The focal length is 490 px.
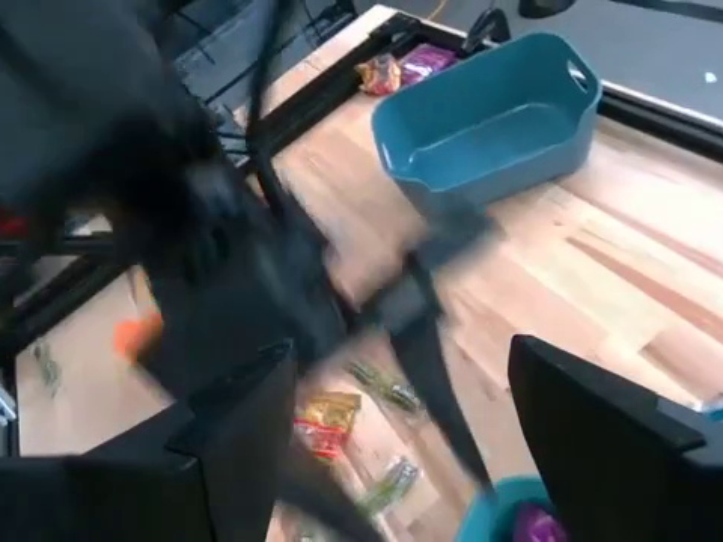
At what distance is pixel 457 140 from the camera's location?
563 mm

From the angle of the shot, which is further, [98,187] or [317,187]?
[317,187]

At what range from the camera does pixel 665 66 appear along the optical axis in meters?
1.641

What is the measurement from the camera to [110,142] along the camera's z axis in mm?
128

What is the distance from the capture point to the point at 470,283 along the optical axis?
1.484ft

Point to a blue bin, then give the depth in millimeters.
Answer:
(490,122), 557 millimeters

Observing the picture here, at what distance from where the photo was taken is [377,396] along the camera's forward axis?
423 millimetres

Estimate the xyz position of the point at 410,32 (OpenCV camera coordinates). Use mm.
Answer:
(71, -349, 714)

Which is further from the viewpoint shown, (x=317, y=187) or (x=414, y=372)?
(x=317, y=187)

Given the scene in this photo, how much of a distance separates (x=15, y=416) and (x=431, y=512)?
535 millimetres

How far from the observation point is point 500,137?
1.770 ft

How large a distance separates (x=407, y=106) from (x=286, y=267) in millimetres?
431

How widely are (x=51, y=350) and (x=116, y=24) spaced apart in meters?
0.657

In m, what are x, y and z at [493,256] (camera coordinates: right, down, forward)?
(0.124, -0.013, 0.460)

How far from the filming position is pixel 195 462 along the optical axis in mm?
57

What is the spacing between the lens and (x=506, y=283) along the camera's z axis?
1.435 ft

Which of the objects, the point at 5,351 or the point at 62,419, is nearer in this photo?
the point at 62,419

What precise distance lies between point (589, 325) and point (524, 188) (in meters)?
0.159
